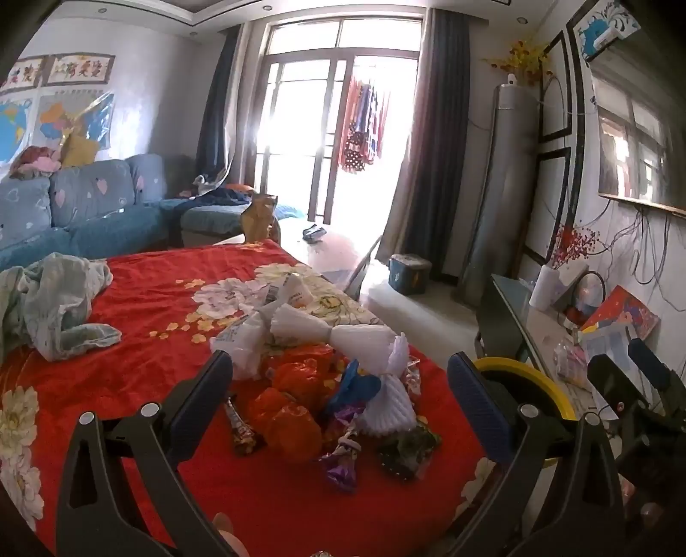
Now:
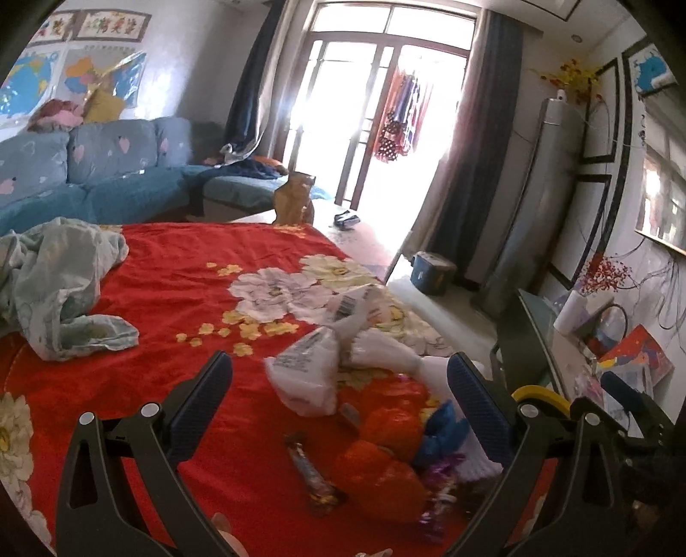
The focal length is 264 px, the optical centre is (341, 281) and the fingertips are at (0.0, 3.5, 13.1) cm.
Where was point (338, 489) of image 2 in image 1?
[255, 432]
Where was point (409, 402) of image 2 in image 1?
[313, 359]
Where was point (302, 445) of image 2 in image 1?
[231, 399]
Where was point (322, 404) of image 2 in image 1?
[246, 366]
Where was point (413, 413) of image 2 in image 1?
[315, 368]
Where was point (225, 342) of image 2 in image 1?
[186, 335]
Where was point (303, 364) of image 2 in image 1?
[231, 336]
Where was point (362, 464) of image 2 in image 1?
[264, 405]
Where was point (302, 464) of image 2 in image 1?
[230, 413]
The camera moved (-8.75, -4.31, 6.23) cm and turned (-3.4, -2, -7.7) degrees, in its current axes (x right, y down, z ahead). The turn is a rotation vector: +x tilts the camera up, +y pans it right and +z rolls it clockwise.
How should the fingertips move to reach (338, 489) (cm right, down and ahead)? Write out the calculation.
In image 1: (255, 432)
Lens distortion: too large to triangulate
Estimated depth ≈ 15.8 cm
Right of the camera ≈ -0.2 cm
Down from the camera ≈ 16.2 cm
From the fingertips = (right, down, depth) − fingertips = (-0.2, 16.2, 15.8) − (0.0, 3.5, 13.1) = (-0.2, 12.7, 2.7) cm
Would the fingertips close on that exact spot? no
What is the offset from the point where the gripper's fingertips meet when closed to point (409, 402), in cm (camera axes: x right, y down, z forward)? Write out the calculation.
In image 1: (313, 359)
Lens distortion: too large to triangulate
Estimated depth ≈ 20.6 cm
Right of the camera ≈ 5.9 cm
Down from the camera ≈ 10.5 cm
From the fingertips = (right, down, depth) − fingertips = (5.9, 10.5, 20.6) − (0.0, 3.5, 13.1) = (5.9, 7.0, 7.5) cm
Would the fingertips close on that exact spot? no
